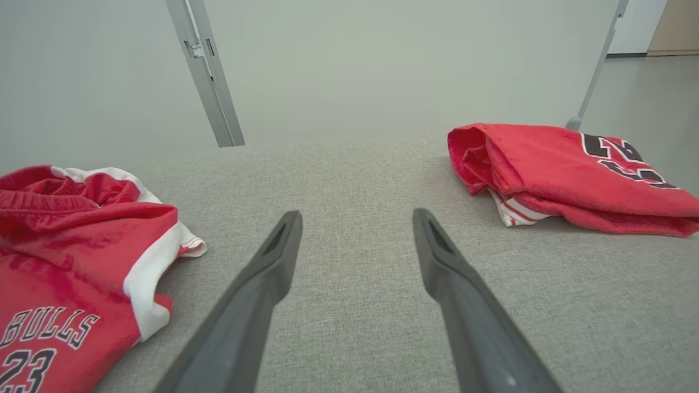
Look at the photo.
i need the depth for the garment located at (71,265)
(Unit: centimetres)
21 centimetres

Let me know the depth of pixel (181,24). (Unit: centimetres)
59 centimetres

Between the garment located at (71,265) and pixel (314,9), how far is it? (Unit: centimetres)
62 centimetres

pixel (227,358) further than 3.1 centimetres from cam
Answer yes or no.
yes

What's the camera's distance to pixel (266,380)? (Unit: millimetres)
165 millimetres

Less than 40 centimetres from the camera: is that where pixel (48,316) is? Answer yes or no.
yes

